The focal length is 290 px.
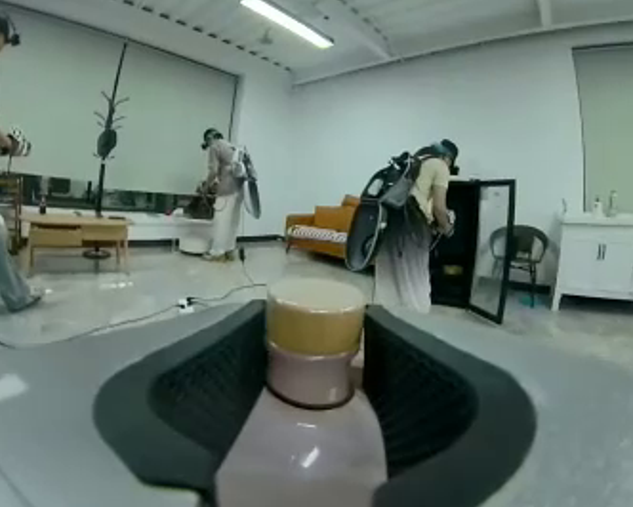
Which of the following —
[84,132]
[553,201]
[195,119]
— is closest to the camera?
[553,201]

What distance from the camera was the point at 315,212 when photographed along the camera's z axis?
404.4 centimetres

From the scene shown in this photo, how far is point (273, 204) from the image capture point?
4602mm

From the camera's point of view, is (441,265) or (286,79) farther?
(286,79)

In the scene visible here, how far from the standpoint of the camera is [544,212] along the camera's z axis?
2351 millimetres

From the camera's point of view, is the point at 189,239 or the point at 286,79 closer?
the point at 189,239

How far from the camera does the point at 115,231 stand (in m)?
2.187

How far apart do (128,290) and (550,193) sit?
3.736 m

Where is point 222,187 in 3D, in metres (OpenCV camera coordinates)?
(-1.035, -0.684, 2.990)

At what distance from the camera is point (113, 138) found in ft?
7.793

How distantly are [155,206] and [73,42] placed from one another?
7.473 feet

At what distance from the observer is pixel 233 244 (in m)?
3.270

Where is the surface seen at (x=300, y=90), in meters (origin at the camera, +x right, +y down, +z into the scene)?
(-0.273, -2.652, 4.188)

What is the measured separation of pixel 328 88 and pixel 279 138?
1137mm

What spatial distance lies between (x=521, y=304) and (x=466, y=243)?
0.761 meters

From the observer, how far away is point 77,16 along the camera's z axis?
1.845m

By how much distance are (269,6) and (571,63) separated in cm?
301.8

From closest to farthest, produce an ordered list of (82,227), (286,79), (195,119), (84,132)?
(82,227)
(84,132)
(195,119)
(286,79)

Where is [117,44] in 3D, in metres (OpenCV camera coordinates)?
(-2.441, -2.309, 2.384)

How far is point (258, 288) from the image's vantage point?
8.291 feet

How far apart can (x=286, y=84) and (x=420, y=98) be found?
91.39 inches

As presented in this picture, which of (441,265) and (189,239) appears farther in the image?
(189,239)

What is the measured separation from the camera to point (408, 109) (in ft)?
10.124
